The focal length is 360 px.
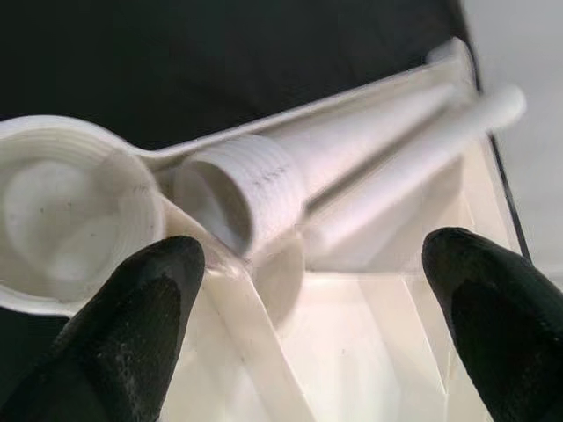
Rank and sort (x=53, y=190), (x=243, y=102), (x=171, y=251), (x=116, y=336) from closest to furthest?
(x=116, y=336) → (x=171, y=251) → (x=53, y=190) → (x=243, y=102)

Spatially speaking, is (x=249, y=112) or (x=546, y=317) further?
(x=249, y=112)

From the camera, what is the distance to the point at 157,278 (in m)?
0.074

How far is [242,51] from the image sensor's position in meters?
0.198

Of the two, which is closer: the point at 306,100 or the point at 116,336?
the point at 116,336

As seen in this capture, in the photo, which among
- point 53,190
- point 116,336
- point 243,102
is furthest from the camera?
point 243,102

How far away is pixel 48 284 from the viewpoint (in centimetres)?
12.3

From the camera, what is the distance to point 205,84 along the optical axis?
0.177 metres

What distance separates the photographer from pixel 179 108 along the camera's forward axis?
165mm

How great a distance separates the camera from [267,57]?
211mm

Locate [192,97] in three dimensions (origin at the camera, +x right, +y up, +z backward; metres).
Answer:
(-0.044, 0.054, -0.171)

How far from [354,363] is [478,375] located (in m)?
0.161

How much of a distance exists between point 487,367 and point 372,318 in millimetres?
175

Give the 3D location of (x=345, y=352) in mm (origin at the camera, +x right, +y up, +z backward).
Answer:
(39, -89, -219)

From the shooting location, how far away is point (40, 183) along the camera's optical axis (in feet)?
0.405

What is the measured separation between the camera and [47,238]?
0.411 feet

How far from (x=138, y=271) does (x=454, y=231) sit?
0.250ft

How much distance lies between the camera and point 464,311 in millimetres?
81

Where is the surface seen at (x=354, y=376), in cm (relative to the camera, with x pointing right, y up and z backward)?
(4.5, -10.5, -22.2)

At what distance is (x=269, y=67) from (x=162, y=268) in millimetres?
166

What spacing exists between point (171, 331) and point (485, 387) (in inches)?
2.68

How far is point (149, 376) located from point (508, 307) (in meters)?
0.070

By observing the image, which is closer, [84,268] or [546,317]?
[546,317]
